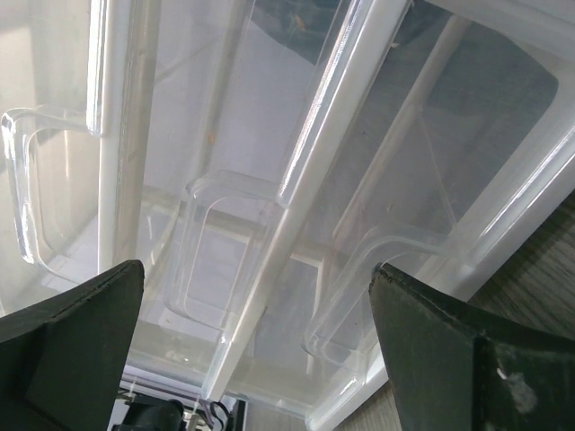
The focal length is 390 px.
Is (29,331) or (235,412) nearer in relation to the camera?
(29,331)

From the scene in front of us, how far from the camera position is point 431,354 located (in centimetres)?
9.7

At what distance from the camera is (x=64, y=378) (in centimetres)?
8.6

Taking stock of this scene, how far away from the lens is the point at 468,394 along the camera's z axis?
0.263ft

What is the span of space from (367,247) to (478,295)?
47 millimetres

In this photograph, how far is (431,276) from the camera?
6.32 inches

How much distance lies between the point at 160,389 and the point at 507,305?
0.505 m

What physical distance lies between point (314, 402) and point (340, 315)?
0.076m

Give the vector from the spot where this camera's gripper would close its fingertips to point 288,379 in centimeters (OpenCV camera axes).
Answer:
(1.4, 7.8, 8.2)

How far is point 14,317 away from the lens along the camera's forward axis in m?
0.082

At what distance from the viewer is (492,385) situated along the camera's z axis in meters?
0.072

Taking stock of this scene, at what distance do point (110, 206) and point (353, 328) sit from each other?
12.9 cm

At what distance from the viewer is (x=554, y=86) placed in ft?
0.437

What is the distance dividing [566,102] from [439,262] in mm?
68

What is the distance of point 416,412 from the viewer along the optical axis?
10.6cm

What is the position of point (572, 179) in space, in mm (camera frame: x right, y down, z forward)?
(85, -11, 121)

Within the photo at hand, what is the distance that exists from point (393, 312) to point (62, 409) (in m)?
0.094

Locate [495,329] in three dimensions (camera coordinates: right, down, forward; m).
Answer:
(0.042, 0.023, 0.082)

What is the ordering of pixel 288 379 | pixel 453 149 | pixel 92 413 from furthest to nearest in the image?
1. pixel 288 379
2. pixel 453 149
3. pixel 92 413

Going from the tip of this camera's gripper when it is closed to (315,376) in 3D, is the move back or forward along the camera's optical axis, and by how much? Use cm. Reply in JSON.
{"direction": "forward", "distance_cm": 7.7}

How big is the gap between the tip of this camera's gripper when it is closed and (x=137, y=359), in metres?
0.098

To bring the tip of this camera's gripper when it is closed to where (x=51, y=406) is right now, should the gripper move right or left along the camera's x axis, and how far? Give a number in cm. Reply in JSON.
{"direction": "left", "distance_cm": 3.8}

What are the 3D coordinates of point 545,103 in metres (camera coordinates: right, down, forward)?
(0.086, -0.037, 0.135)

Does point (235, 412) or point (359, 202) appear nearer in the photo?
point (359, 202)

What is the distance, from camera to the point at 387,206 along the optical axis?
174mm

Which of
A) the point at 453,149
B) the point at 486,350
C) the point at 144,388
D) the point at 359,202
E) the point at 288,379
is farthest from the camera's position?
the point at 144,388

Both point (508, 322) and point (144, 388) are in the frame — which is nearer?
point (508, 322)
